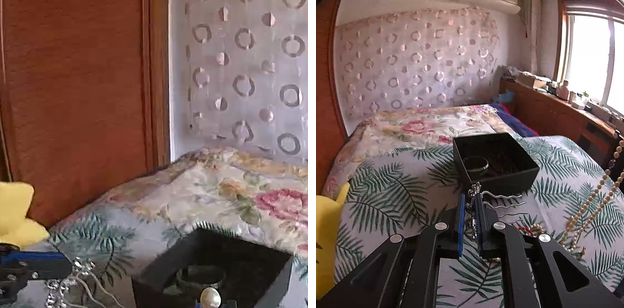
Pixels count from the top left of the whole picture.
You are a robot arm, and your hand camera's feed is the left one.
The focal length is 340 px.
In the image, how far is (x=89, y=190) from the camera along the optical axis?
1305 mm

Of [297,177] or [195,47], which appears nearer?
[297,177]

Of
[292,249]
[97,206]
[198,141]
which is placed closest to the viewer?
[292,249]

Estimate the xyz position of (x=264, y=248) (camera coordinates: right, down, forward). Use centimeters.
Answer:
(12.2, 10.3, 35.4)

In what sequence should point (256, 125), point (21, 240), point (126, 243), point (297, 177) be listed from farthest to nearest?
point (256, 125), point (297, 177), point (21, 240), point (126, 243)

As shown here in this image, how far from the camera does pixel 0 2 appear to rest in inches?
33.99

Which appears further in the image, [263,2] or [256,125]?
[256,125]

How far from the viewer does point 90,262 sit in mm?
452

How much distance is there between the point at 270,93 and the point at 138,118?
1.045 meters

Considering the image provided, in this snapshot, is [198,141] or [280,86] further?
[198,141]

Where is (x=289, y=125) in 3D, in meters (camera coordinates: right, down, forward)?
(0.858, -0.206, 2.087)

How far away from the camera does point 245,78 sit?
219.0 centimetres

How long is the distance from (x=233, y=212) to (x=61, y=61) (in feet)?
2.573

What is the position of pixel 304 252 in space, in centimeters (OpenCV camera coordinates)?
(41.9, 26.7, 86.1)

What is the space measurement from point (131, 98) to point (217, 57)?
105.9cm

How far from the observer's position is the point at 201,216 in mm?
1096

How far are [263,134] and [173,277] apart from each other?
1.986 m

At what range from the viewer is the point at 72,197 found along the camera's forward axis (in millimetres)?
1239

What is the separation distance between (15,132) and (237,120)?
1.638 m

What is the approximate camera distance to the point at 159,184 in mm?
1280

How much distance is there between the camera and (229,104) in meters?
2.305

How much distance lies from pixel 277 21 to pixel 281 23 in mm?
29

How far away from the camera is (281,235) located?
958 millimetres
